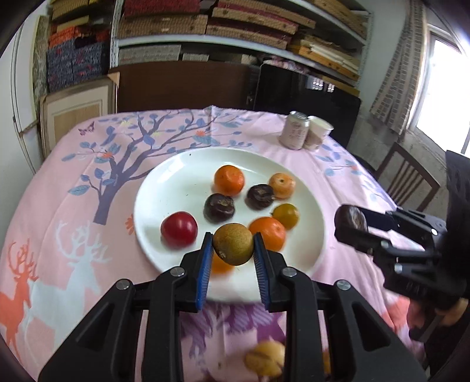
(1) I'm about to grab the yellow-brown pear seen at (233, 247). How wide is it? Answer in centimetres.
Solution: The estimated width of the yellow-brown pear seen at (233, 247) is 2.5 cm.
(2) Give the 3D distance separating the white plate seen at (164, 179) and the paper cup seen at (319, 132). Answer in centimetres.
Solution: The distance separating the white plate seen at (164, 179) and the paper cup seen at (319, 132) is roughly 39.0 cm.
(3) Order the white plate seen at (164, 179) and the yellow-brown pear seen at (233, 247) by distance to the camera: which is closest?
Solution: In the comparison between the white plate seen at (164, 179) and the yellow-brown pear seen at (233, 247), the closer to the camera is the yellow-brown pear.
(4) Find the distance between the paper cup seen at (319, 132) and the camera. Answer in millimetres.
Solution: Measured from the camera, the paper cup seen at (319, 132) is 415 mm away.
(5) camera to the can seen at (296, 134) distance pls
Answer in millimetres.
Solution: The distance from the camera to the can seen at (296, 134) is 416 mm.
